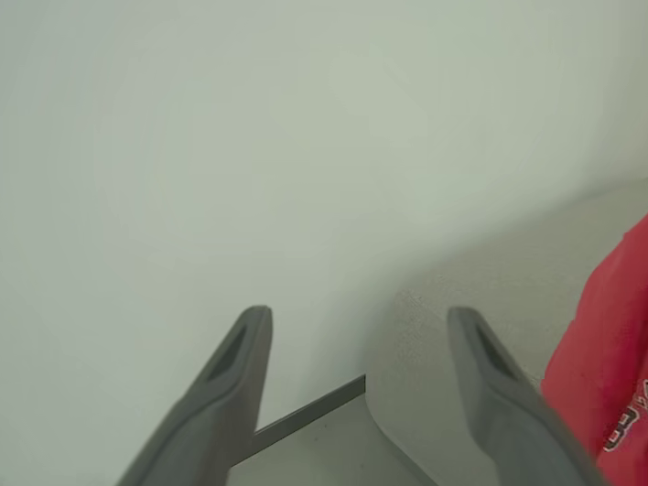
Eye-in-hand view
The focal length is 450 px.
Operator: Where along the depth axis is the spot at column 550, row 28, counting from the camera?
1. 69 cm
2. 32 cm
Robot: 1
Operator: Where along the depth axis is the spot at column 454, row 6, counting from the camera?
1. 57 cm
2. 122 cm
3. 27 cm
Robot: 1
Operator: Where along the depth axis is the spot at column 341, row 353, counting from the camera?
1. 340 cm
2. 158 cm
3. 74 cm
4. 35 cm
Robot: 3
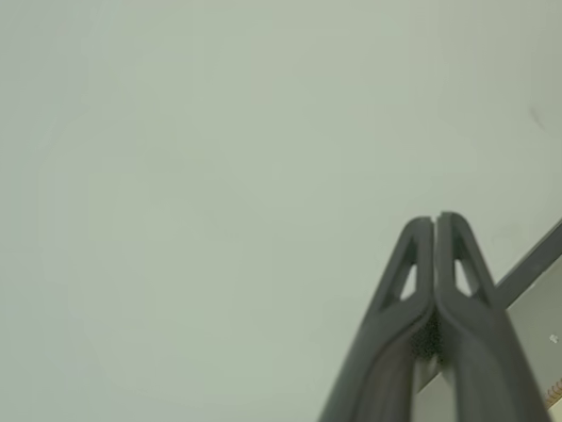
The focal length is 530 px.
Operator: Where along the depth axis is the spot at column 547, row 159, counting from the camera?
1. 128 cm
2. 59 cm
Robot: 2
Operator: Where along the depth axis is the spot at column 2, row 364, counting from the camera?
1. 205 cm
2. 100 cm
Robot: 2
Operator: Where along the depth axis is the spot at column 266, row 197, counting from the camera?
1. 43 cm
2. 69 cm
3. 112 cm
4. 181 cm
Robot: 2
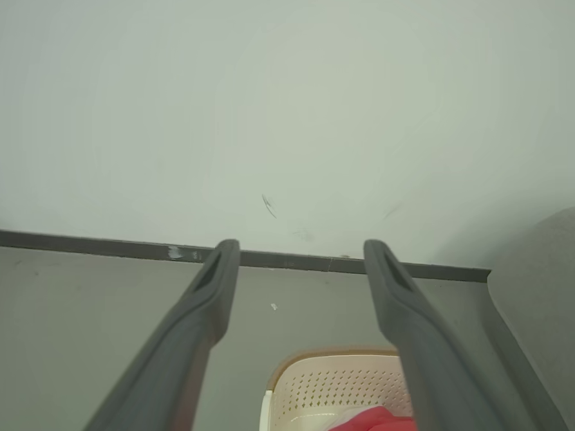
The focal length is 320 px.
Operator: Where along the depth axis is the spot at column 106, row 9, counting from the camera?
1. 87 cm
2. 42 cm
Robot: 2
Operator: Where along the depth axis is the spot at column 536, row 141, counting from the camera?
1. 17 cm
2. 53 cm
3. 30 cm
Robot: 2
Operator: Where along the depth axis is the spot at column 346, row 229, counting from the camera?
1. 66 cm
2. 30 cm
Robot: 1
